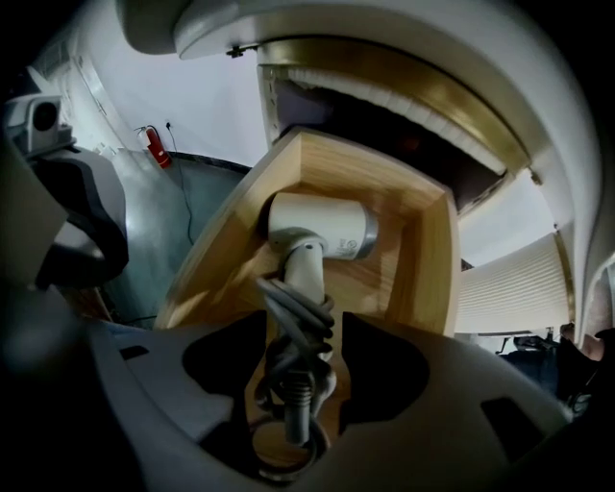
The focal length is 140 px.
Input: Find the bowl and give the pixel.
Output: I don't see the bowl anywhere in the frame.
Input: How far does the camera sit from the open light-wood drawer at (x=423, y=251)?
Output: 154 millimeters
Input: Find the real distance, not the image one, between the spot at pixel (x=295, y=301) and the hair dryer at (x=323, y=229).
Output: 77 millimeters
